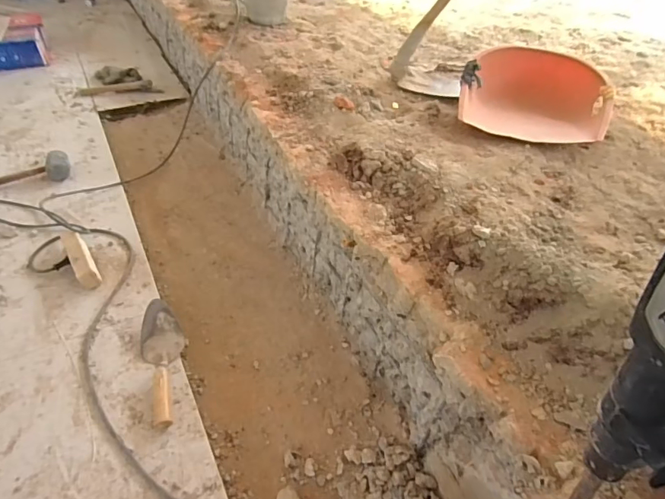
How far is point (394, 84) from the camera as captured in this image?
152.8cm

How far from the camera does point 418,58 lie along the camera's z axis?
5.650 feet

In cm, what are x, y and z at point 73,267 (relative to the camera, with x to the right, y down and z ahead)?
(-64.5, 4.5, 112.3)

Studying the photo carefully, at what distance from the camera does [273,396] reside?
973 millimetres

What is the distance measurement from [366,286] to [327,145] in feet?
1.505

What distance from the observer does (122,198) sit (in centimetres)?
145.6

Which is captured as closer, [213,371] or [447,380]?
[447,380]

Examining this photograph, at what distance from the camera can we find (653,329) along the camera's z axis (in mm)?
351

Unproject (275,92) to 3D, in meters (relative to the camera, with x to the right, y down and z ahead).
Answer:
(-0.182, -0.504, 1.447)

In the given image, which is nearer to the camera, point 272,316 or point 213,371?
point 213,371

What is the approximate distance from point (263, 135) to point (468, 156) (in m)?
0.575

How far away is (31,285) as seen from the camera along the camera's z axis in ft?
3.769

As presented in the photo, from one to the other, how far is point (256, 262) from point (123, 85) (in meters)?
1.314

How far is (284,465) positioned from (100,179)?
3.773 ft

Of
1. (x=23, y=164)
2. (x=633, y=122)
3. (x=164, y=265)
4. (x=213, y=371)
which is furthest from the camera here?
(x=23, y=164)

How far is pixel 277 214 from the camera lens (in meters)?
1.360

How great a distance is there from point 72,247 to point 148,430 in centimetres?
55.8

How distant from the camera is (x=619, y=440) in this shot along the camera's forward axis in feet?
1.352

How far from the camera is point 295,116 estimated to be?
134.2 centimetres

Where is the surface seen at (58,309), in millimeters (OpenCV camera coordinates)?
(-662, 145, 1092)

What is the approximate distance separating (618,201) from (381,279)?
1.944ft

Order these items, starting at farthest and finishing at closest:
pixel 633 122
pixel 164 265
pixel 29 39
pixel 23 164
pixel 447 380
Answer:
pixel 29 39 → pixel 23 164 → pixel 633 122 → pixel 164 265 → pixel 447 380

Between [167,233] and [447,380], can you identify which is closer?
[447,380]
